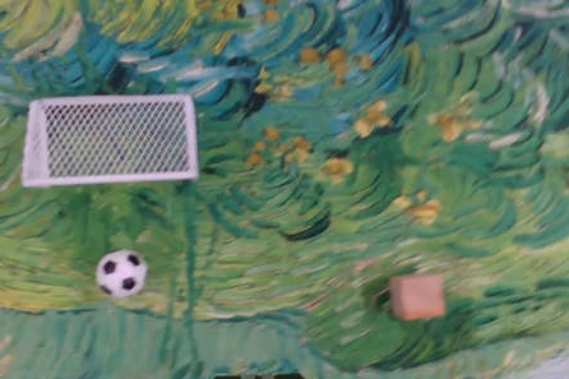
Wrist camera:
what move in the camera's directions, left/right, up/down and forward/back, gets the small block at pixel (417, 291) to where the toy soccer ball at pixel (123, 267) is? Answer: Left 21.6 cm, up 1.9 cm, back 1.9 cm
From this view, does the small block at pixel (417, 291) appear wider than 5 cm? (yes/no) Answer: No
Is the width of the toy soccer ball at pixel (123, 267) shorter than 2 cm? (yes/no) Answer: No
